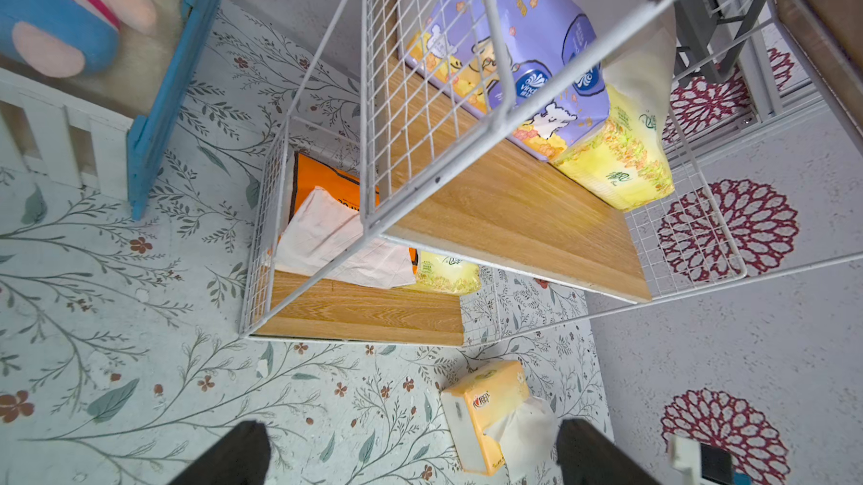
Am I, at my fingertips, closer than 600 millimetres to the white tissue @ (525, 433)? yes
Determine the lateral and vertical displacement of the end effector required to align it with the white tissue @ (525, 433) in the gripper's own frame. right: 143 millimetres / down: 317 millimetres
